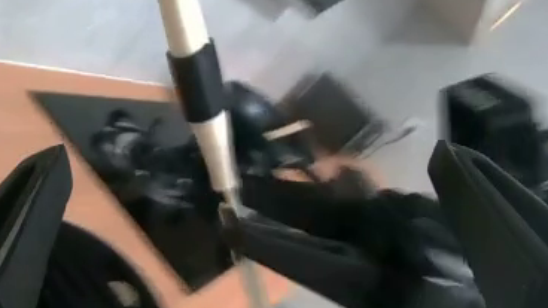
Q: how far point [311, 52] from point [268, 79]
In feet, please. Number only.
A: 0.6
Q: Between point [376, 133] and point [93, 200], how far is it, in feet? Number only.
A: 4.6
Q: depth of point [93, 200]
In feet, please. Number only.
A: 2.0
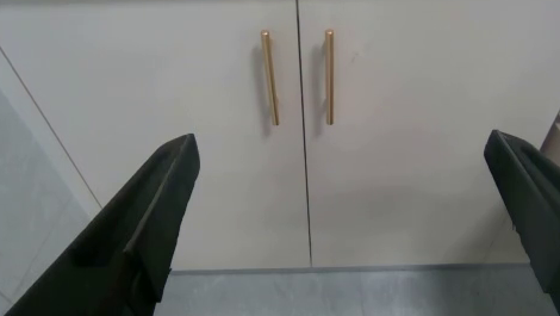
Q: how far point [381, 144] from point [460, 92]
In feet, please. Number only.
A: 0.5
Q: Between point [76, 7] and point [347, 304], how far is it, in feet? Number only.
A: 2.8
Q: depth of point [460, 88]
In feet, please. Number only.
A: 1.9
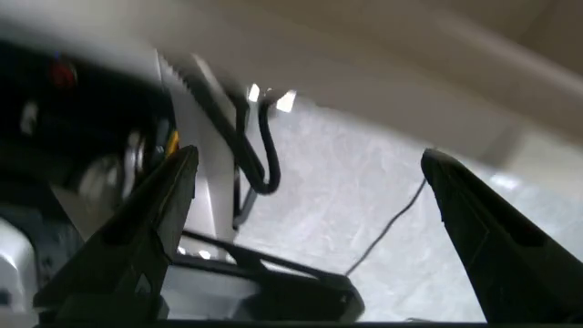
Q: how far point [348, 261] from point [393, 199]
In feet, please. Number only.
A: 1.2
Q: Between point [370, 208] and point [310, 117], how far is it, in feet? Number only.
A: 1.3
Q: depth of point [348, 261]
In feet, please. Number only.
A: 3.8
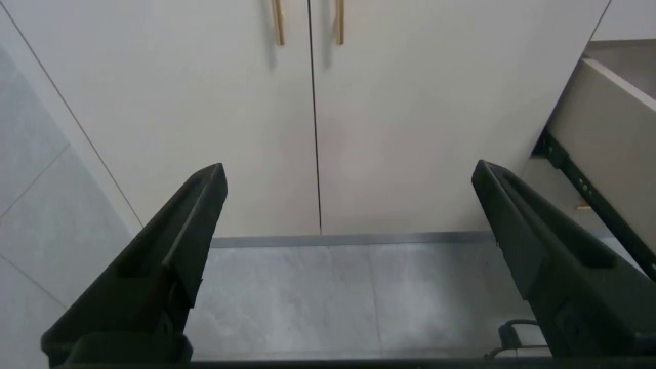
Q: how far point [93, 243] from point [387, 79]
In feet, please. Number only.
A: 2.1
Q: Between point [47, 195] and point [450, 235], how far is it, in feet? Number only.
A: 2.9
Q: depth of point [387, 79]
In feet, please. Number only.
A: 1.8
